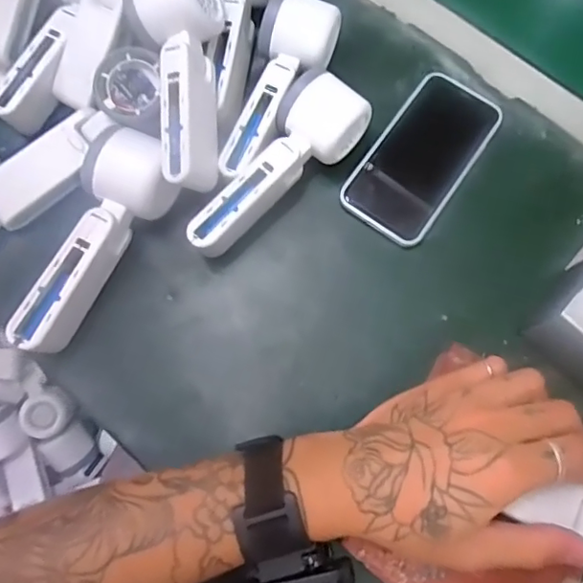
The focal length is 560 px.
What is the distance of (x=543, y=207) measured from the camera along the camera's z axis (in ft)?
1.360

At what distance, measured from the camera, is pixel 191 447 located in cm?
40.4

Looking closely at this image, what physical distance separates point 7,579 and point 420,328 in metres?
0.278

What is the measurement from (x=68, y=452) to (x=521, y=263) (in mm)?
627

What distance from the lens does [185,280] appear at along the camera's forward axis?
1.402 feet

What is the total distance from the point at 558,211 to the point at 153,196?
308mm

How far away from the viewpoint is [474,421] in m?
0.307

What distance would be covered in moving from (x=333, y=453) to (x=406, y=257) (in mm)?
158

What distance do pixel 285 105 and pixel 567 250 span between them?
0.245 metres

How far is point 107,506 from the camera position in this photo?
325 millimetres

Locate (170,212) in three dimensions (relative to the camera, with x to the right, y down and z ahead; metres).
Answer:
(-0.089, -0.062, 0.426)

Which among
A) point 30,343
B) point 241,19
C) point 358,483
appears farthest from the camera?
point 241,19

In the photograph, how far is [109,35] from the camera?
1.341ft

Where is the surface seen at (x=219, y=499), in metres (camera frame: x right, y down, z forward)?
(-0.036, 0.109, 0.317)

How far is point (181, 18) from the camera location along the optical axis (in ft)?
1.267

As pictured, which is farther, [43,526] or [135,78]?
[135,78]

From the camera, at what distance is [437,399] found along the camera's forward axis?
325 mm

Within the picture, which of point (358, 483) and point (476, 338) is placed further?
point (476, 338)

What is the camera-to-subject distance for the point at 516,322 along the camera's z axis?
407mm

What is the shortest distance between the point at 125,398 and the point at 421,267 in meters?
0.230

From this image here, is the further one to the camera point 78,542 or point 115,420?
point 115,420

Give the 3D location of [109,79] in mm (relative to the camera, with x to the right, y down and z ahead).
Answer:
(-130, -154, 400)

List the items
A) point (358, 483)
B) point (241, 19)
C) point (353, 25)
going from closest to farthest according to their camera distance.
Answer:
point (358, 483) < point (241, 19) < point (353, 25)
